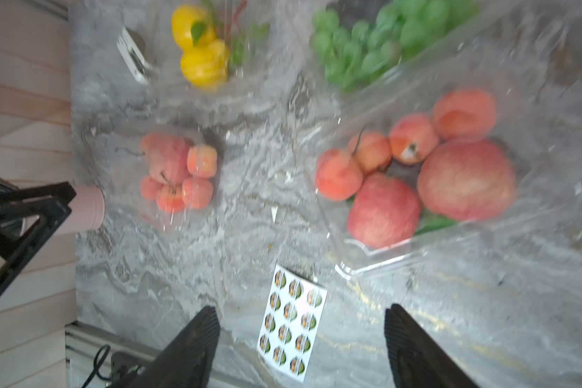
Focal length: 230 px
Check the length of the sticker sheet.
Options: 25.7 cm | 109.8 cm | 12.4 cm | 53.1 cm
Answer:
12.4 cm
